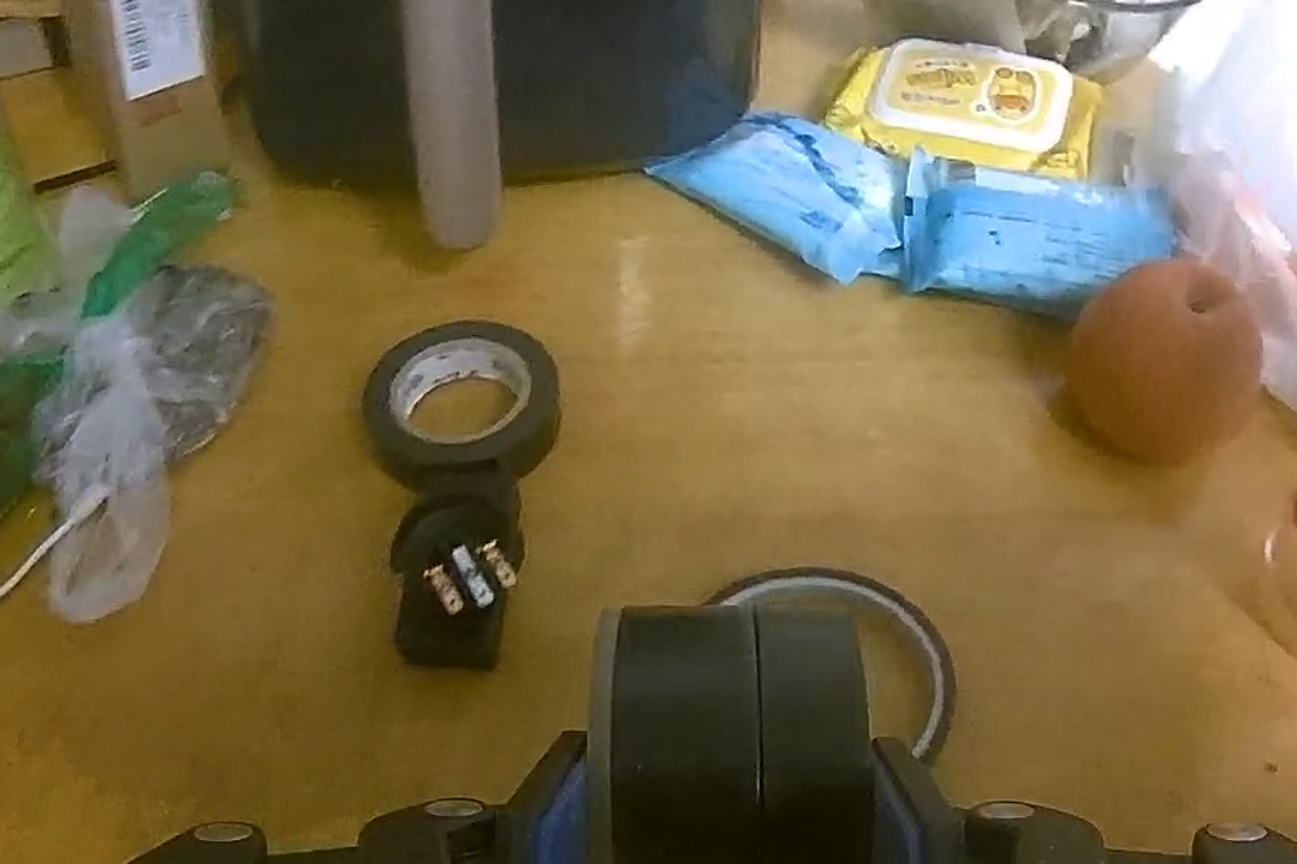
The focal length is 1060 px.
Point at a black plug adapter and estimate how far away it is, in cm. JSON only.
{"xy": [457, 586], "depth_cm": 30.1}
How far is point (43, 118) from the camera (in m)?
0.51
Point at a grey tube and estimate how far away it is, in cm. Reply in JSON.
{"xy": [450, 88], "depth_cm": 35.4}
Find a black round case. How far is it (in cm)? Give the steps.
Position in the image: (737, 774)
Edge pixels: (586, 781), (876, 775)
Apparent size = sqrt((876 - 586)^2 + (781 - 775)^2) = 290 px
True size: about 3.8 cm
Depth = focal length * true size / apparent size = 1060 * 3.8 / 290 = 13.9 cm
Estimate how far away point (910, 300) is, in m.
0.44
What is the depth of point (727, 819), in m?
0.13
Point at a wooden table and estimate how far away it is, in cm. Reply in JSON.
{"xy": [886, 456], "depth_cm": 38.7}
